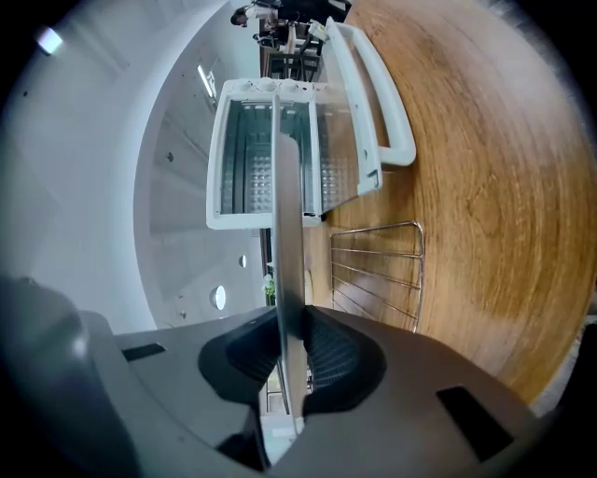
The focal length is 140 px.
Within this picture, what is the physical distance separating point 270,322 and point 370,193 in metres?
0.191

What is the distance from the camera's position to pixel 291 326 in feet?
0.287

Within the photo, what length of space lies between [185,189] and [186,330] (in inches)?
172.62

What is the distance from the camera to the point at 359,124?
100 millimetres

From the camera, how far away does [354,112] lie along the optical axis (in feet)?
0.342

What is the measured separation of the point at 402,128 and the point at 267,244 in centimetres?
103.5

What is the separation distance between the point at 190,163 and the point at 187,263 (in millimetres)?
2760

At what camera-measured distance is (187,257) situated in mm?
3129

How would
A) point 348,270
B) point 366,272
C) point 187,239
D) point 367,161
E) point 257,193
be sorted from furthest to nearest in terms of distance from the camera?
point 187,239 → point 257,193 → point 348,270 → point 366,272 → point 367,161

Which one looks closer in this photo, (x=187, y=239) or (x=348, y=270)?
(x=348, y=270)

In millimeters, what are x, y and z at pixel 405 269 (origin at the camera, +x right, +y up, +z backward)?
(114, -36, -126)

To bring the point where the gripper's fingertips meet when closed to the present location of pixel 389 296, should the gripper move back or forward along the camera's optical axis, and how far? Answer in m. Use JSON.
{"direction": "forward", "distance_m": 0.039}

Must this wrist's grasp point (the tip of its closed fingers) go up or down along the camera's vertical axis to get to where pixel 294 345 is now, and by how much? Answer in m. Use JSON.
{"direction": "down", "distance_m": 0.027}

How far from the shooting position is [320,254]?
0.400 metres

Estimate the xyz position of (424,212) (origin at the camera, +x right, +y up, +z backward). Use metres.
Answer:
(0.118, 0.022, -0.103)

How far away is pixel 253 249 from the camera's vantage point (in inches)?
230.25

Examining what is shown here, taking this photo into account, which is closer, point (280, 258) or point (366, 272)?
point (280, 258)

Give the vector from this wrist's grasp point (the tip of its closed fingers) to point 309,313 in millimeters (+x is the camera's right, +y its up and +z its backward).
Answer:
(15, -1, 16)

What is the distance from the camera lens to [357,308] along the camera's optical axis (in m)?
0.212

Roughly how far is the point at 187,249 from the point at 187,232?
44.8cm

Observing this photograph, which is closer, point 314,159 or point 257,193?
point 314,159

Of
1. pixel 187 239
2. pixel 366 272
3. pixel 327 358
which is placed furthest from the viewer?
pixel 187 239

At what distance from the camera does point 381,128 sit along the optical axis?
121 mm

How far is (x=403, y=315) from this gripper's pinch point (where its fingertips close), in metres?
0.129

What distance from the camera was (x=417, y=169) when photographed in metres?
0.103

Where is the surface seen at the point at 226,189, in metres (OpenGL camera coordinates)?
(-0.172, 0.113, -0.309)

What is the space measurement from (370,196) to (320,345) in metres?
0.184
